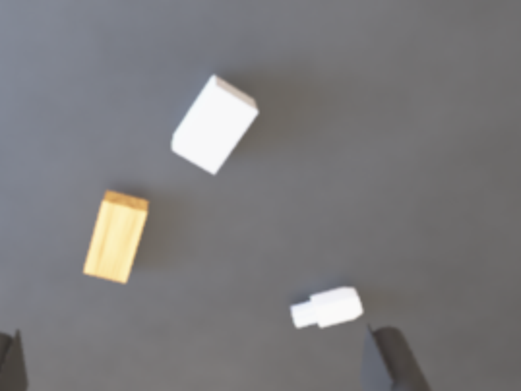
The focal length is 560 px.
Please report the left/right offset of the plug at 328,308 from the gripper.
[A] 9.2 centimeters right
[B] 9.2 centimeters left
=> [A]
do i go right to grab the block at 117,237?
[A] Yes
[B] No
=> [B]
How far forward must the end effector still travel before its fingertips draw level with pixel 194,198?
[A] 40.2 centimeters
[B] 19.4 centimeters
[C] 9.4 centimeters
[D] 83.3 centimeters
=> [B]
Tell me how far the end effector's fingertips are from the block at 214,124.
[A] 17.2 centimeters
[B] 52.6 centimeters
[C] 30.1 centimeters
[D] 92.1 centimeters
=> [A]
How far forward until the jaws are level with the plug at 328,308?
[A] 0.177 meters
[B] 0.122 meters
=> [A]
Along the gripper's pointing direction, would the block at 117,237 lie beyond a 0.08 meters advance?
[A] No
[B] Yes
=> [B]
